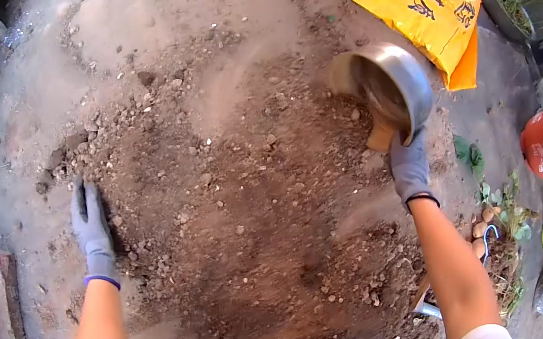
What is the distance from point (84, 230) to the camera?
0.371m

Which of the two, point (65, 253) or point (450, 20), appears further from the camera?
point (450, 20)

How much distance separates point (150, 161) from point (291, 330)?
366 millimetres

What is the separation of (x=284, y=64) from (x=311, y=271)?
0.405 metres

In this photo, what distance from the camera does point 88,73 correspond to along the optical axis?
0.485 metres

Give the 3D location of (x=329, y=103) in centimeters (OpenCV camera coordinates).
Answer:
(11.1, -12.6, 52.5)

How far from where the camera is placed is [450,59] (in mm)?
559

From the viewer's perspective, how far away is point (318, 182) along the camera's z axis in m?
0.492

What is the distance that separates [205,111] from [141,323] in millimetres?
432

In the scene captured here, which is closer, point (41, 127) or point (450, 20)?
point (41, 127)

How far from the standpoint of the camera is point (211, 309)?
17.69 inches

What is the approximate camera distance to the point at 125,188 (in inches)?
15.53

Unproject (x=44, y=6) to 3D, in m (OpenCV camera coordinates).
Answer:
(-0.614, -0.458, 0.488)

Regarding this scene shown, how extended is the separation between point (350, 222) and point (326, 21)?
455 millimetres

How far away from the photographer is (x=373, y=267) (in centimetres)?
51.2

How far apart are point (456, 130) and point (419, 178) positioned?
35.5 centimetres

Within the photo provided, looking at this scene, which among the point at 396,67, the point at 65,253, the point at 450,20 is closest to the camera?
the point at 396,67

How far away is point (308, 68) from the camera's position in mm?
569

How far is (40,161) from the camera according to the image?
442 millimetres

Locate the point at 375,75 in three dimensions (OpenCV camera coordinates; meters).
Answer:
(0.218, -0.197, 0.542)

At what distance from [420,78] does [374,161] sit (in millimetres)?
212

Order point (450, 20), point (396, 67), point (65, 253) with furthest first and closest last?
point (450, 20)
point (65, 253)
point (396, 67)
